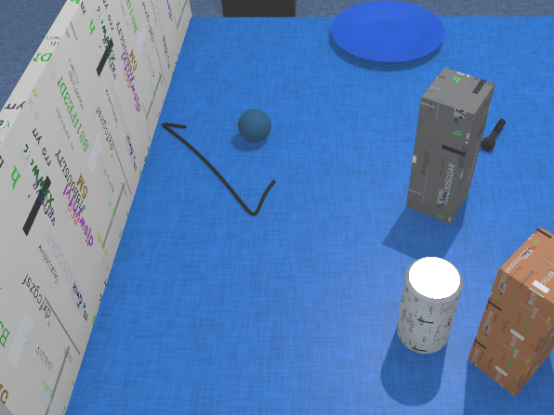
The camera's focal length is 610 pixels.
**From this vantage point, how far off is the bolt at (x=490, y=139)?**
98.3 cm

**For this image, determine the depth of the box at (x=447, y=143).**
79.7 cm

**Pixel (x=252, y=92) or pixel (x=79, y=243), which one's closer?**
pixel (x=79, y=243)

